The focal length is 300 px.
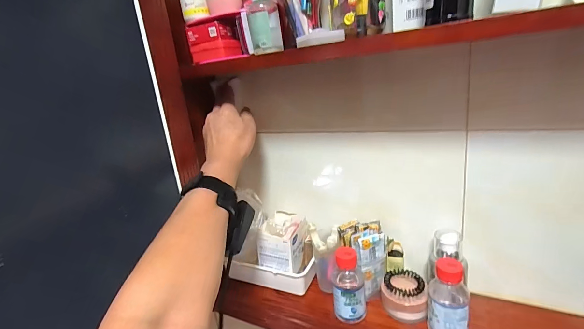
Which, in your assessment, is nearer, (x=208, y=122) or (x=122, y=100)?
(x=208, y=122)

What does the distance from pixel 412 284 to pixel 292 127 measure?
0.305 meters

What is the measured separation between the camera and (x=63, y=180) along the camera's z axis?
0.487 metres

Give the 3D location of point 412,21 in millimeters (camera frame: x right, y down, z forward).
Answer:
(131, -155, 325)

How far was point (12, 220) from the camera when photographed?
1.298ft

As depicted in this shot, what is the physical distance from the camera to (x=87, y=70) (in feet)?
1.764

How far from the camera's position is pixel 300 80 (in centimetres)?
50.4

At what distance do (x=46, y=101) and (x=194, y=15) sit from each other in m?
0.269

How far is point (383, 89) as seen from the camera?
468mm

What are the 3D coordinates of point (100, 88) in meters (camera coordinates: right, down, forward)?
(-0.375, -0.149, 0.573)

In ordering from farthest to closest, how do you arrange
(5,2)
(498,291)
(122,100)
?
(122,100) > (498,291) > (5,2)

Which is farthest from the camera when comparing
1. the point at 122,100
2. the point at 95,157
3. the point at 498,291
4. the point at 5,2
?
the point at 122,100

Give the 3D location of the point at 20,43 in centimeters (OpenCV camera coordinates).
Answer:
(-37.1, -16.5, 39.3)

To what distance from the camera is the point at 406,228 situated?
0.478 metres

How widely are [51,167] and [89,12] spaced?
0.942 ft

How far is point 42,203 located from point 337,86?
0.490m

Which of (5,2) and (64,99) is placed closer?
(5,2)

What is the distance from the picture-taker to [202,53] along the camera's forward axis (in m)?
0.428

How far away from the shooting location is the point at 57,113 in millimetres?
475

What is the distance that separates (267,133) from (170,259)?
1.018ft

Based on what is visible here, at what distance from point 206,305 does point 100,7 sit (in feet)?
1.902

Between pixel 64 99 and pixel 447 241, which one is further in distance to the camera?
pixel 64 99

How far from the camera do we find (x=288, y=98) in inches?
20.30
